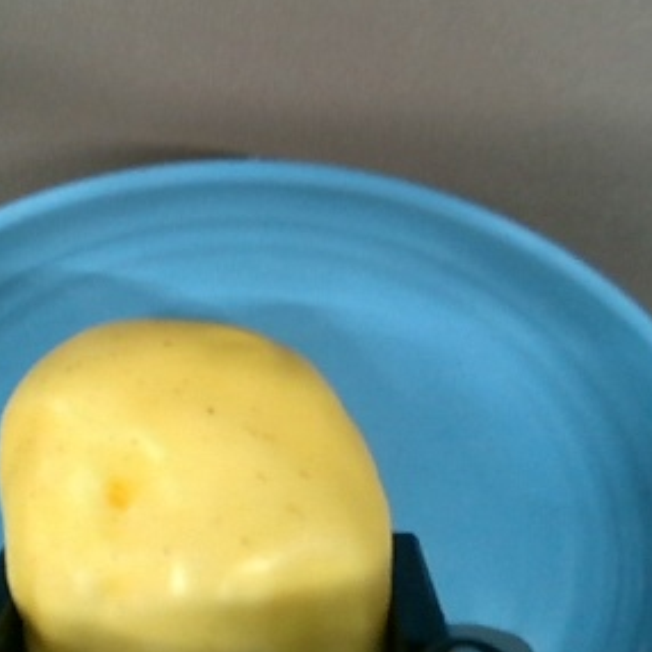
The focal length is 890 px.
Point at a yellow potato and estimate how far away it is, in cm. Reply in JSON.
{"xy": [194, 507], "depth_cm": 12.2}
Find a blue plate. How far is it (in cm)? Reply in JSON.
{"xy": [559, 457], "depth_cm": 16.9}
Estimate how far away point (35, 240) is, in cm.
14.5
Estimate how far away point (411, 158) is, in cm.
15.9
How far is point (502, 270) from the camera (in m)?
0.151
